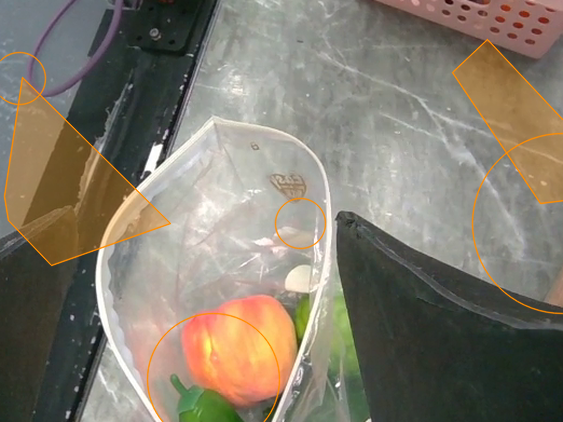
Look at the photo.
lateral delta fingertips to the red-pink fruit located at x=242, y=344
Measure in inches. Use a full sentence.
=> The side-to-side move that centers the gripper on the red-pink fruit located at x=242, y=344 is 0.8 in right.
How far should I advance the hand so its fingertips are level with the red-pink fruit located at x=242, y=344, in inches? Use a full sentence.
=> The approach depth from the fingertips to the red-pink fruit located at x=242, y=344 is about 0.9 in.
